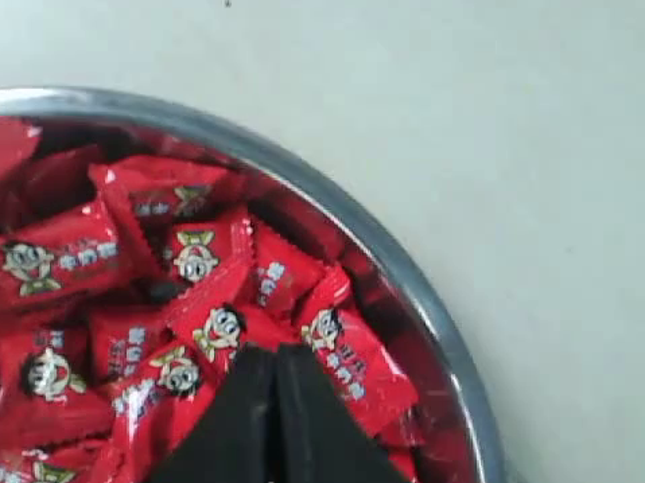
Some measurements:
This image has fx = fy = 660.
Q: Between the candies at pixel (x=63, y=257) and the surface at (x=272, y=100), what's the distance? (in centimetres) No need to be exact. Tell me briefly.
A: About 8 centimetres, straight-line.
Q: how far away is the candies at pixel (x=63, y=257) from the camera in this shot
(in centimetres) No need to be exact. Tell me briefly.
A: Close to 16 centimetres.
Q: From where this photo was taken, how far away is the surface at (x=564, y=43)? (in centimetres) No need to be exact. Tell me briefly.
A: 22 centimetres, roughly.
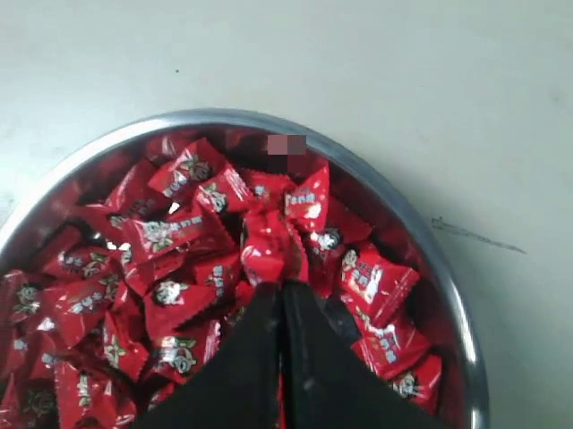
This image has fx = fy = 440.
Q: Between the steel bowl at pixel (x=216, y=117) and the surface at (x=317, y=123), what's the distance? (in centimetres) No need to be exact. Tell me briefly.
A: About 6 centimetres, straight-line.
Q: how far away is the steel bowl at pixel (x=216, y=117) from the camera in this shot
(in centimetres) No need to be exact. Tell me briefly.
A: Close to 20 centimetres.
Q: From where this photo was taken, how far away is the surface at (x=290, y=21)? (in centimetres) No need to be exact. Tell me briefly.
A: 25 centimetres, roughly.
